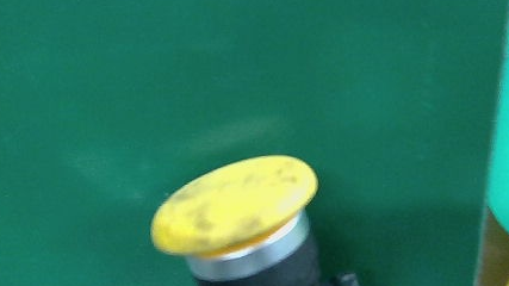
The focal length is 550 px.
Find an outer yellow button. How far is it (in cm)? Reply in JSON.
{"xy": [240, 201], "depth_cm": 12.3}
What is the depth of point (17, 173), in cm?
14.0
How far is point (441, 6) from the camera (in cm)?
13.7
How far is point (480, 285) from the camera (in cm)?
23.0
